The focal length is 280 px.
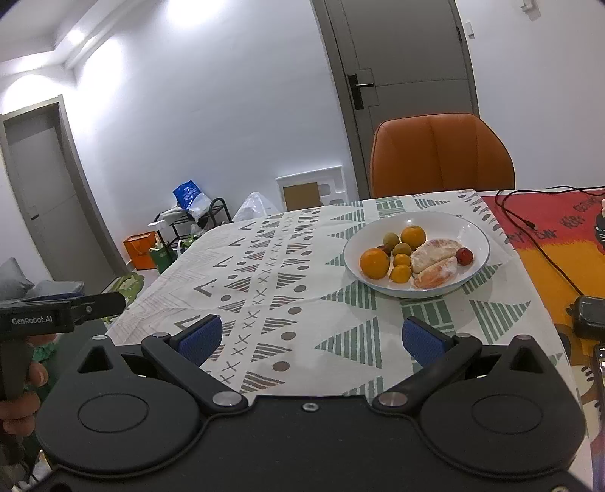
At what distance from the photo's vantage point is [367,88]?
1492 mm

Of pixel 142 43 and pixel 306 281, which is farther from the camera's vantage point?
pixel 142 43

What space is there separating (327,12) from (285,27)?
0.923 feet

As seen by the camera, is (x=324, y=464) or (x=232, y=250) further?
(x=232, y=250)

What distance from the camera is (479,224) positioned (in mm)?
420

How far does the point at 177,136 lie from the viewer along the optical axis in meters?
1.849

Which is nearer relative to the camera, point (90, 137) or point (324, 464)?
point (324, 464)

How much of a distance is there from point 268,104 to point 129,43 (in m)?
1.408

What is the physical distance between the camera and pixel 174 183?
2.059 m

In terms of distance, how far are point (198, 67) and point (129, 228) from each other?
5.520ft

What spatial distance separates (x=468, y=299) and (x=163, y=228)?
2242 millimetres

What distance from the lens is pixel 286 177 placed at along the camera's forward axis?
1.853 m

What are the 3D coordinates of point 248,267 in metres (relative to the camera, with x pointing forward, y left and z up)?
(0.493, 0.110, -0.031)

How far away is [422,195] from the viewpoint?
595 mm

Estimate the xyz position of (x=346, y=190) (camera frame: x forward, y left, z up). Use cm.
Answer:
(184.2, -23.9, 39.2)

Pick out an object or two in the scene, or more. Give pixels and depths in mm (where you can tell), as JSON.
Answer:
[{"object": "patterned tablecloth", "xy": [272, 280], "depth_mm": 436}, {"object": "red-orange mat", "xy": [560, 242]}, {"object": "white bowl", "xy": [446, 223], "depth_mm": 405}, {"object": "orange chair", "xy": [442, 155], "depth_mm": 786}, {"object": "red fruit", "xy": [464, 256], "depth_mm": 335}]

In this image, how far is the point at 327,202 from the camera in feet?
6.174

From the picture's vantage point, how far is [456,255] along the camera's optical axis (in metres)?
0.344
